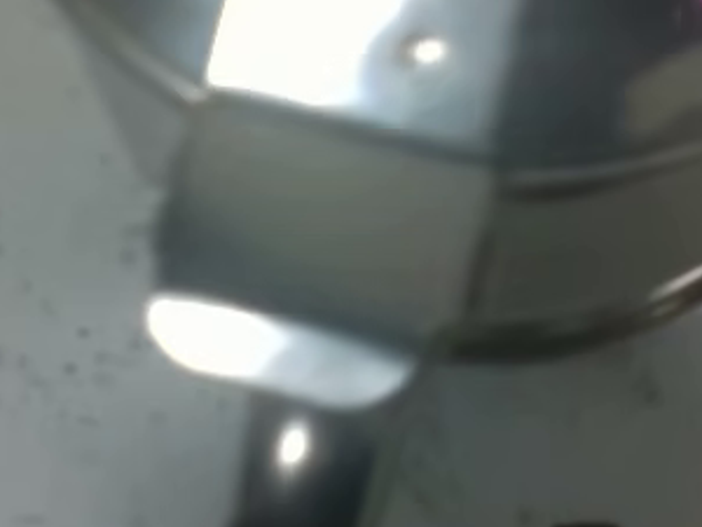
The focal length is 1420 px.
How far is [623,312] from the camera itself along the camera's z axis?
0.565 feet

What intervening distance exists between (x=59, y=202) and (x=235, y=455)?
0.127 feet

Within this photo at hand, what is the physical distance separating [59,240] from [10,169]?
1.1cm

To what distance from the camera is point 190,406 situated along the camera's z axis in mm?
175

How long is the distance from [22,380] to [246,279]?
0.102 m

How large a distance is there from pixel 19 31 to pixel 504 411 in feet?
0.254

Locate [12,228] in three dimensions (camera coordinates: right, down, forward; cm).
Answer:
(-4.3, -0.4, 17.9)

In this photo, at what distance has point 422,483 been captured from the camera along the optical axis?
173 millimetres

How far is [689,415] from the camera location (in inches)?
6.75

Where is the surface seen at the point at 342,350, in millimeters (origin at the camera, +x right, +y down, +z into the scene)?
(0, 5, 83)

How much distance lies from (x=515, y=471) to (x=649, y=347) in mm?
22

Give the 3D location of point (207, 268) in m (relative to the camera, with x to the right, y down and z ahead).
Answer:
(-0.008, 0.000, 0.083)

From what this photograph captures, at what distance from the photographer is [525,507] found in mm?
172

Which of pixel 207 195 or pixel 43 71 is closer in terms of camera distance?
pixel 207 195

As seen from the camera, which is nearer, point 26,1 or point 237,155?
point 237,155

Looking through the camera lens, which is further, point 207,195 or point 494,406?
point 494,406

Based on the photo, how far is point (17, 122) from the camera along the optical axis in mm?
179

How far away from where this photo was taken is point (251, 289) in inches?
3.25

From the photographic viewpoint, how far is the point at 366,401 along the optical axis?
0.087m

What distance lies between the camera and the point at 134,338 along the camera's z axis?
176 mm
